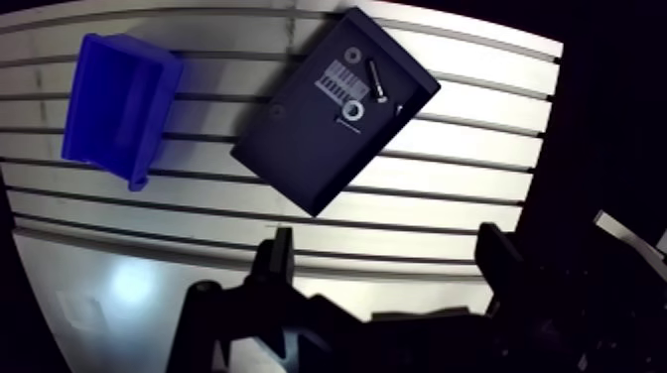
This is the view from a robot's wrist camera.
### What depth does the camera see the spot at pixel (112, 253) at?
Roughly 499 millimeters from the viewpoint.

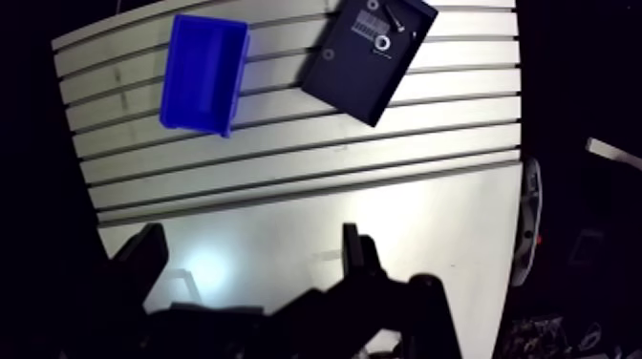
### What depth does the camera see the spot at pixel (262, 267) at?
Roughly 638 millimeters from the viewpoint.

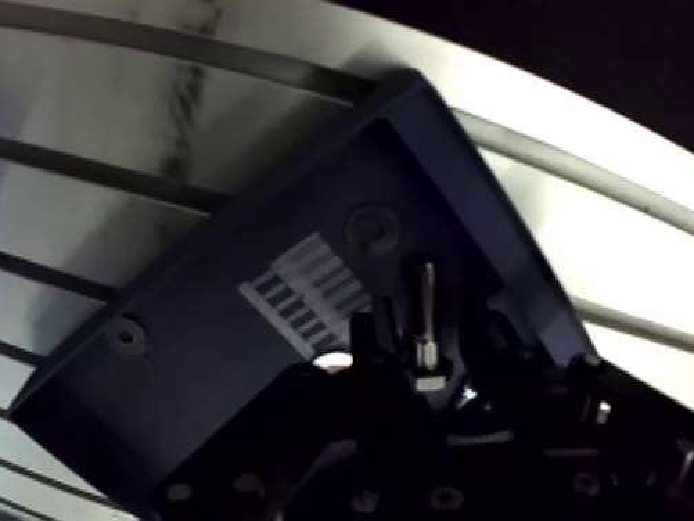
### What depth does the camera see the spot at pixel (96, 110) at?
Roughly 159 millimeters from the viewpoint.

